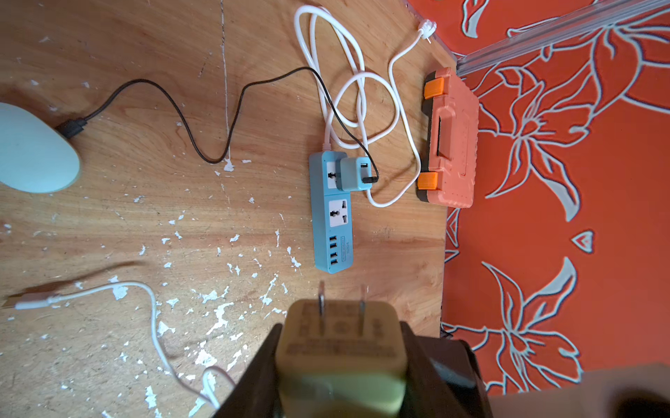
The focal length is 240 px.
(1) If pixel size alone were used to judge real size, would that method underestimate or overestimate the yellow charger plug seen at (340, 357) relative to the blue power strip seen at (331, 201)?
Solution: overestimate
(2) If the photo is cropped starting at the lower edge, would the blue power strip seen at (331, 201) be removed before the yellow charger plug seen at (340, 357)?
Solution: no
